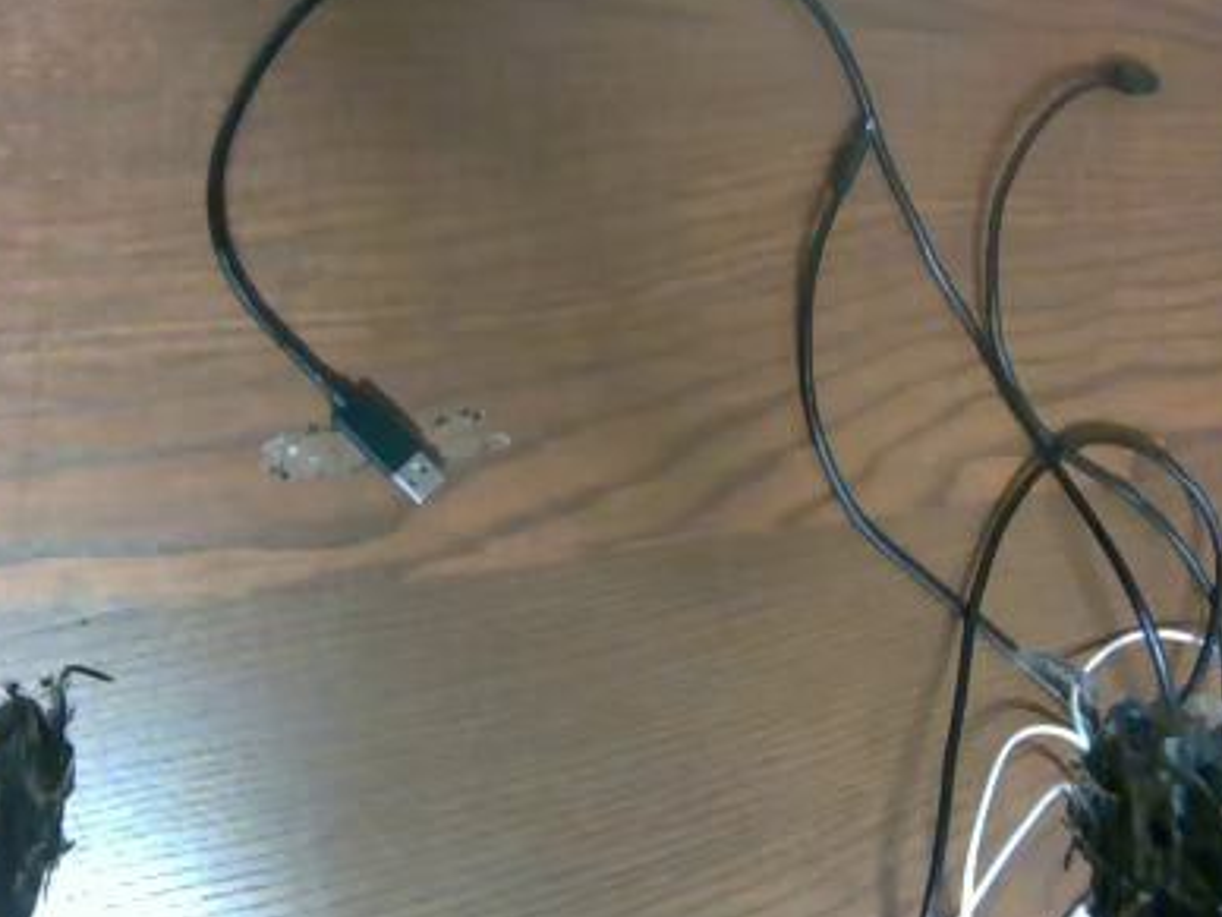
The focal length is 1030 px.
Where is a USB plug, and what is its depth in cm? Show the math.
Position in the image: (366, 414)
Opposite edges: (340, 389), (436, 485)
Size in the image = sqrt((436 - 340)**2 + (485 - 389)**2) = 136 px
True size ~ 4.4 cm
Distance = focal length * true size / size in the image = 1030 * 4.4 / 136 = 33.3 cm
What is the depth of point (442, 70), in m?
0.345
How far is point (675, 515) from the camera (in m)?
0.376
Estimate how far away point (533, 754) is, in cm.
35.7
